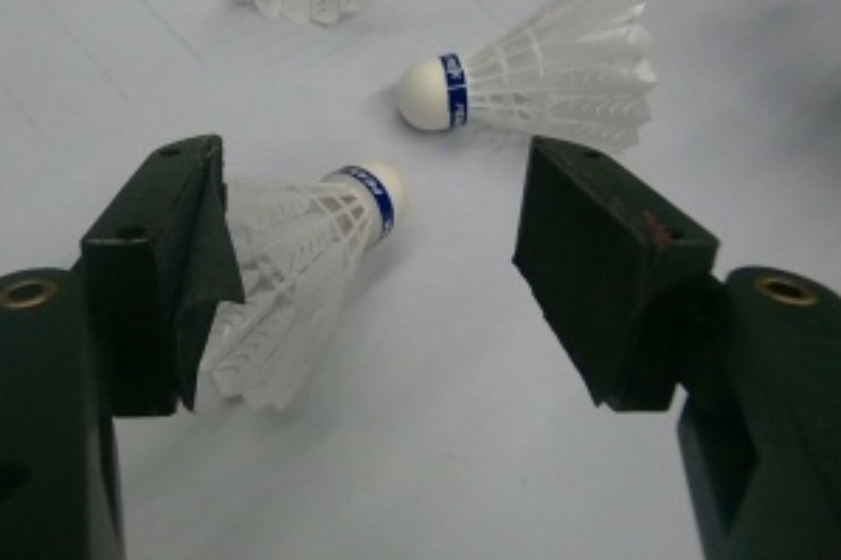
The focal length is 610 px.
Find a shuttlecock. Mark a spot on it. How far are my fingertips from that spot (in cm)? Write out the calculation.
Where the fingertips would meet: pixel (371, 196), depth ~ 10.8 cm
Shuttlecock: pixel (302, 257), depth ~ 14.8 cm
Forward = object depth - fingertip depth = 14.8 - 10.8 = 4.0 cm
Right of the fingertips ~ -1.5 cm
Down from the fingertips ~ 1.3 cm
Straight-line distance = sqrt(forward**2 + right**2 + down**2) = sqrt(4.0**2 + (-1.5)**2 + 1.3**2) = 4.5 cm
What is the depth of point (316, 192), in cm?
16.2
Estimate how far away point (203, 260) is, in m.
0.098
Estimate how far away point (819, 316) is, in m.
0.069
